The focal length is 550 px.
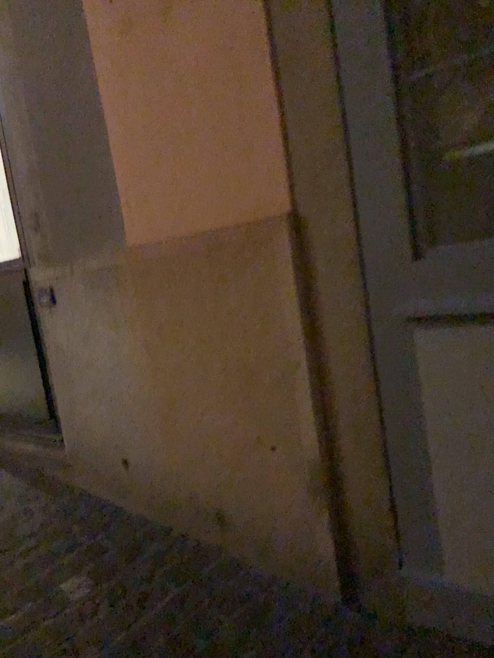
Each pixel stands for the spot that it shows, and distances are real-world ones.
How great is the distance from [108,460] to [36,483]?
15.8 inches

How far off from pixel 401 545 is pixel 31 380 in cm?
194

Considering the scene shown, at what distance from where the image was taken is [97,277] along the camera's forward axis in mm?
2023

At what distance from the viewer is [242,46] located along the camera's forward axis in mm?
1429

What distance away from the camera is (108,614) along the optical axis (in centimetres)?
156

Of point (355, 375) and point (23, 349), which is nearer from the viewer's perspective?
point (355, 375)

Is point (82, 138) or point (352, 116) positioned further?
point (82, 138)

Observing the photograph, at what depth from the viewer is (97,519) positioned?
2.05 m

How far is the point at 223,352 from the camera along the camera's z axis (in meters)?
1.67

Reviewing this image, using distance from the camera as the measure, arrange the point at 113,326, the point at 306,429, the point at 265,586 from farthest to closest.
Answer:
the point at 113,326, the point at 265,586, the point at 306,429

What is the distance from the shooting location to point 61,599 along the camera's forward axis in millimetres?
1639

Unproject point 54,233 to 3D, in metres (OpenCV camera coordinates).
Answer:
(-0.77, -0.35, 2.20)

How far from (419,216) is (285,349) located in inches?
19.6

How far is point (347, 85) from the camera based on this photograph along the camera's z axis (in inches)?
50.6

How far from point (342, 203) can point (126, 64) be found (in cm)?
89

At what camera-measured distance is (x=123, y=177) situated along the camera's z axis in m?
1.84

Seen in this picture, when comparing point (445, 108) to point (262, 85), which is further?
point (262, 85)

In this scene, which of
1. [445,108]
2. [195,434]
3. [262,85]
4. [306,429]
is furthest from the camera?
[195,434]

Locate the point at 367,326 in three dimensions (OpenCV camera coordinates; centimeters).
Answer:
(31, 1, 138)

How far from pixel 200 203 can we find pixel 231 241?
0.55 feet

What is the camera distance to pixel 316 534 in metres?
1.59

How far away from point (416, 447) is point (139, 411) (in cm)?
105

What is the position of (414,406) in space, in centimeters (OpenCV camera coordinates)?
(41, 21, 134)
